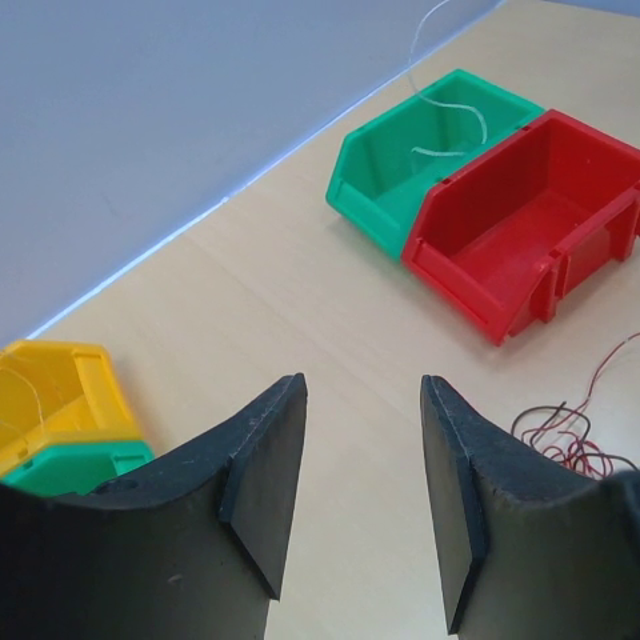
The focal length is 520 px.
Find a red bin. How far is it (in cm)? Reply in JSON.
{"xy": [510, 232], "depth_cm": 47.2}
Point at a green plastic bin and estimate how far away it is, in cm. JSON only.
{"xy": [380, 186], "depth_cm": 52.9}
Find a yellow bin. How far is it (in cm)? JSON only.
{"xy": [42, 394], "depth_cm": 43.6}
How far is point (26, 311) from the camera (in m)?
0.52
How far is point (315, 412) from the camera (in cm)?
40.7
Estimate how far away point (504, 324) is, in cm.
37.2
